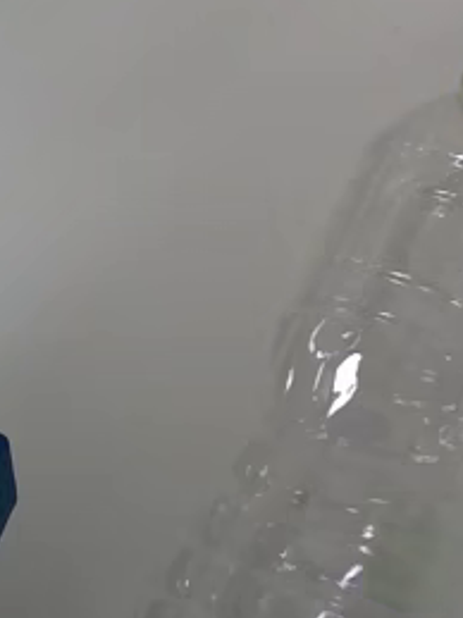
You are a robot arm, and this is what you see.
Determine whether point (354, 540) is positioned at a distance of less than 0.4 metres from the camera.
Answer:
Yep.
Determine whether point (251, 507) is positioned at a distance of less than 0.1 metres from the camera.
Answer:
Nope.
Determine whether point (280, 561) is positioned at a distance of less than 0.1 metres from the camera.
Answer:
Nope.
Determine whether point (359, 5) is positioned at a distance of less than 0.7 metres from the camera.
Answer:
Yep.
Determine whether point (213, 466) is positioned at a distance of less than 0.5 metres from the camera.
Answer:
Yep.
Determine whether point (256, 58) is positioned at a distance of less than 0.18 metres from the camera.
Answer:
Nope.
